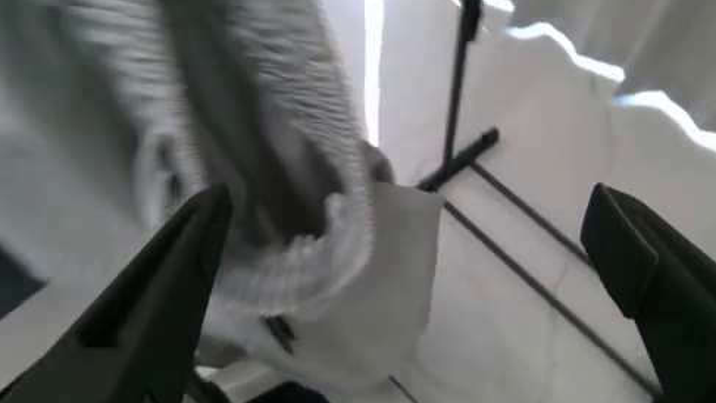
the point at [518, 11] camera range	1.50 m
the point at [684, 128] range from camera	1.30 m
nearest to cam (the point at [650, 162]|the point at [422, 386])	the point at [422, 386]
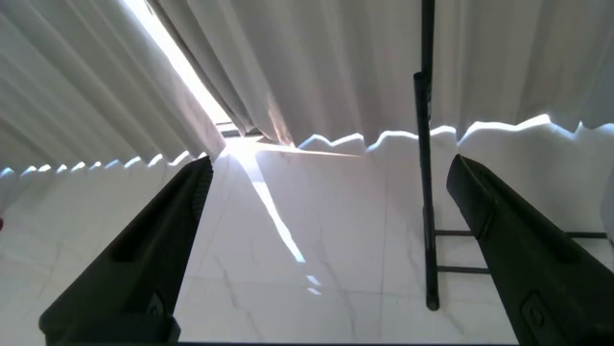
the point at [290, 255] camera range	1.29 m
the point at [247, 16] range from camera	1.22 m
nearest to cam (the point at [455, 114]|the point at [49, 74])	the point at [455, 114]
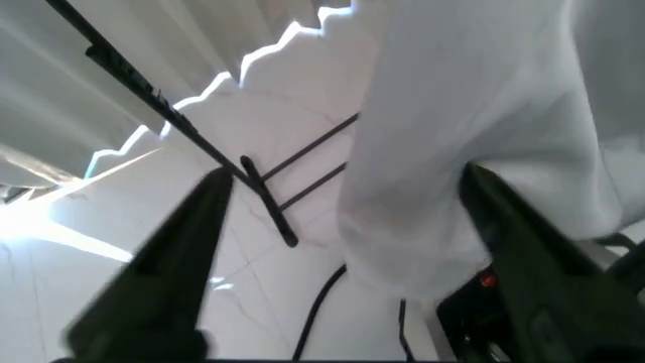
the point at [150, 199] camera range	1.31 m
the point at [247, 99] range from camera	1.39 m
nearest to cam (the point at [247, 291]|the point at [77, 245])	the point at [247, 291]
